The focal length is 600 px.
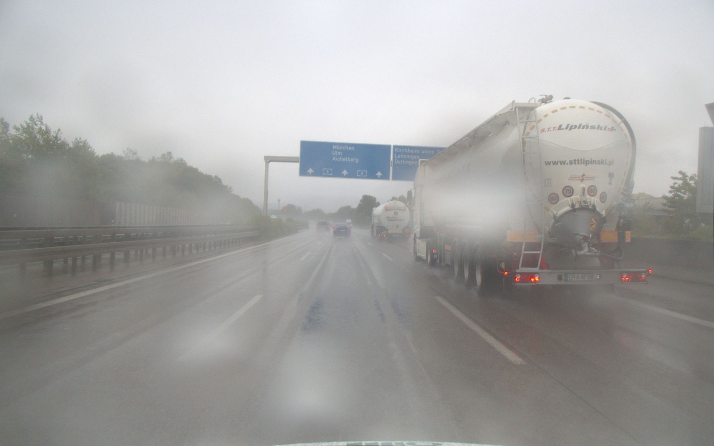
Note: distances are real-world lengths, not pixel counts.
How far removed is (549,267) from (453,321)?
5.76 ft

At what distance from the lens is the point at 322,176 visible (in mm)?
65698

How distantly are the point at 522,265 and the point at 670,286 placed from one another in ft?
7.64

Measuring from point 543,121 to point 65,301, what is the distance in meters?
9.18

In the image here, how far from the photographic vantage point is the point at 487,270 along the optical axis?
1005 centimetres

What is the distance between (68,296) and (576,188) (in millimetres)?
9840

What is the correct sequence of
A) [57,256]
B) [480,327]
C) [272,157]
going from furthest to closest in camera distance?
[272,157] > [57,256] > [480,327]

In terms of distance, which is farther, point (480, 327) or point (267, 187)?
point (267, 187)

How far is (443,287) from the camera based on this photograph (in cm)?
1000

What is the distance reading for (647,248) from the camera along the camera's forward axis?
9975 mm

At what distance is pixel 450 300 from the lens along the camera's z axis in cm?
1006

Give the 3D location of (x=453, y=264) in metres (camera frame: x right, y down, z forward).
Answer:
(1.54, 0.73, 10.23)

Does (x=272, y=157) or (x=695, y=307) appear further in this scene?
(x=272, y=157)

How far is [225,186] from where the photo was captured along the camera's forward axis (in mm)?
64370

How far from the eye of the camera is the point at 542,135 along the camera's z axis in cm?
987

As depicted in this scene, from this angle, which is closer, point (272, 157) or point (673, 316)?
point (673, 316)

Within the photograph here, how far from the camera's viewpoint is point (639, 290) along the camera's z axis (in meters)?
9.85

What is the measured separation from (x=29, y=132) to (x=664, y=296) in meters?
71.9

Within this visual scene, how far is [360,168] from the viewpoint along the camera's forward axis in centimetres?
6584

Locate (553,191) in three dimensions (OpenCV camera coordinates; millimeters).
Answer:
(3101, -432, 9785)

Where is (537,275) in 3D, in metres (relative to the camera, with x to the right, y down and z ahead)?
(2.85, 0.88, 9.80)

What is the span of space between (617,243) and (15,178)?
55.0 meters

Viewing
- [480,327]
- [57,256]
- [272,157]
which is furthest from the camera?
[272,157]
